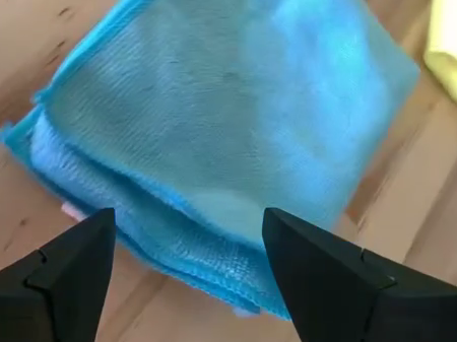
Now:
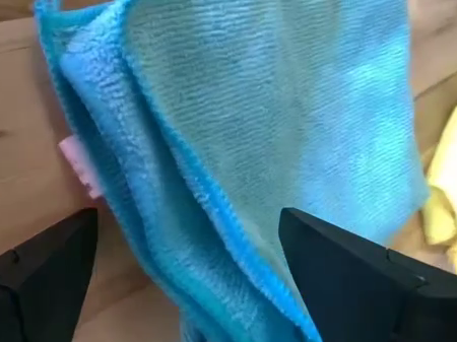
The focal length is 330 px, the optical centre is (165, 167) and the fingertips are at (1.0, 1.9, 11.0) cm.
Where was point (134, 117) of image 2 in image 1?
[92, 175]
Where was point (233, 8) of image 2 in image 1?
[128, 51]
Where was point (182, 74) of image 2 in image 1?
[115, 122]
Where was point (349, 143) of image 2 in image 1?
[303, 76]
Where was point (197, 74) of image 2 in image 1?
[127, 114]
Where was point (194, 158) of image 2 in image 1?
[147, 180]
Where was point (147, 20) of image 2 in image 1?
[69, 104]
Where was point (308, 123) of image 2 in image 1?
[250, 84]
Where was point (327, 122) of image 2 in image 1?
[271, 71]
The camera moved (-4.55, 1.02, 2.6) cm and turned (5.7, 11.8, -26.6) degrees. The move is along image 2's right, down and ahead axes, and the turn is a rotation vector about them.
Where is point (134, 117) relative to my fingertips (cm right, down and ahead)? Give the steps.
In image 1: (92, 175)
Lens distortion: small
Corrected for the turn = (92, 175) rotated by (-5.7, -11.8, 26.6) degrees = (15, 156)
Parallax in x = 15 - 134 = -119 px
Pixels from centre = 15 - 165 = -150 px
Depth = (focal length * move right - pixels from centre * move ahead) / parallax = (330 * (-4.55) - (-150) * 2.6) / (-119) = (-1501.5 - (-390)) / (-119) = -1111.5 / (-119) = 9.3 cm
Right of the camera = (x - centre x) * depth / focal length = (134 - 165) * 9.3 / 330 = -0.9 cm
Down from the camera = (y - centre y) * depth / focal length = (117 - 167) * 9.3 / 330 = -1.4 cm
Offset = (right, down, depth) - fingertips = (-0.9, -1.4, 9.3) - (1.0, 1.9, 11.0) = (-1.9, -3.3, -1.7) cm
Would the fingertips close on that exact spot? no
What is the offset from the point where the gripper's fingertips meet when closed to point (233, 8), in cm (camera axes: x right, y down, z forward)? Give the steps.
In image 1: (128, 51)
Lens distortion: small
Corrected for the turn = (128, 51) rotated by (-5.7, -11.8, 26.6) degrees = (111, 63)
Parallax in x = 111 - 233 = -122 px
Pixels from centre = 111 - 165 = -54 px
Depth = (focal length * move right - pixels from centre * move ahead) / parallax = (330 * (-4.55) - (-54) * 2.6) / (-122) = (-1501.5 - (-140.4)) / (-122) = -1361.1 / (-122) = 11.2 cm
Right of the camera = (x - centre x) * depth / focal length = (233 - 165) * 11.2 / 330 = 2.3 cm
Down from the camera = (y - centre y) * depth / focal length = (8 - 167) * 11.2 / 330 = -5.4 cm
Offset = (right, down, depth) - fingertips = (2.3, -5.4, 11.2) - (1.0, 1.9, 11.0) = (1.3, -7.3, 0.2) cm
Would the fingertips close on that exact spot? no
